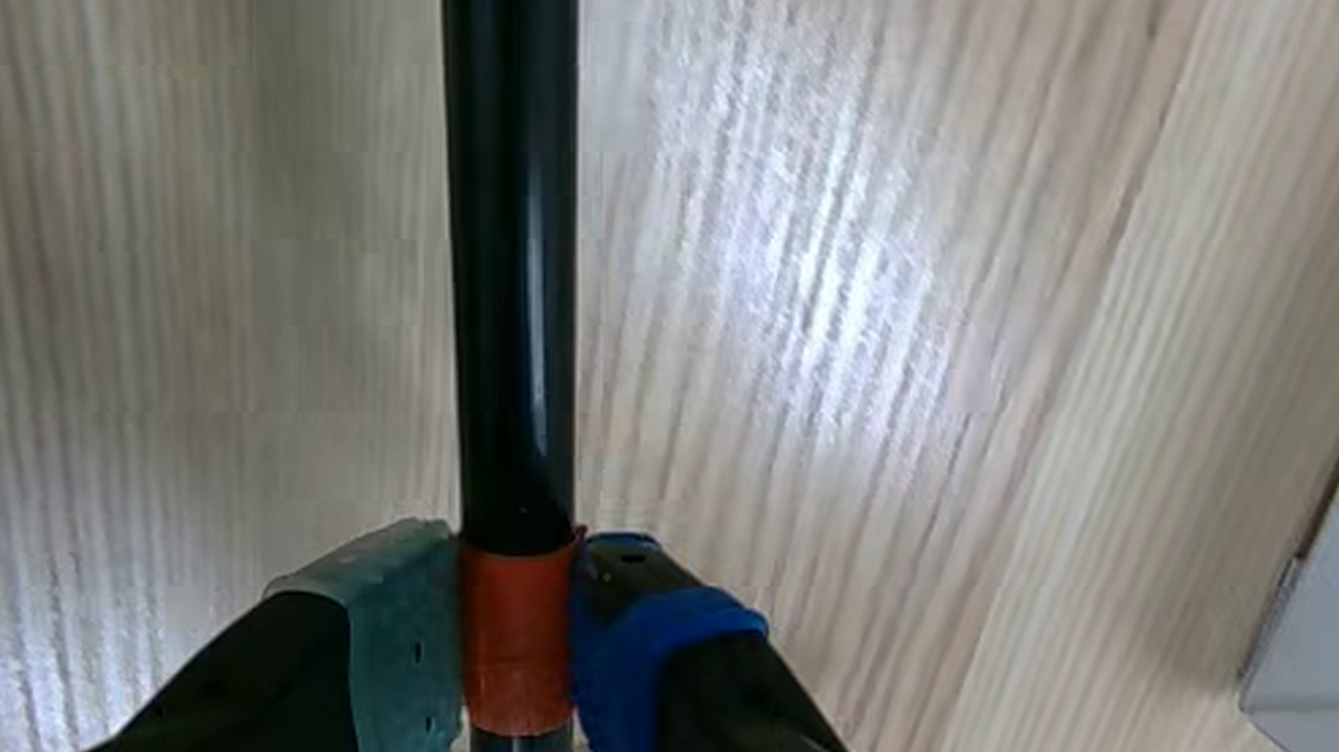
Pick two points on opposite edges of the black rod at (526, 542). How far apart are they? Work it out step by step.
True size ≈ 1.1 cm
Edge pixels: (460, 542), (571, 542)
Apparent size = 571 − 460 = 111 px
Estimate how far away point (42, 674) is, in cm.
14.3
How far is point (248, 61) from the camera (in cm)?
11.4
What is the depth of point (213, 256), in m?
0.123
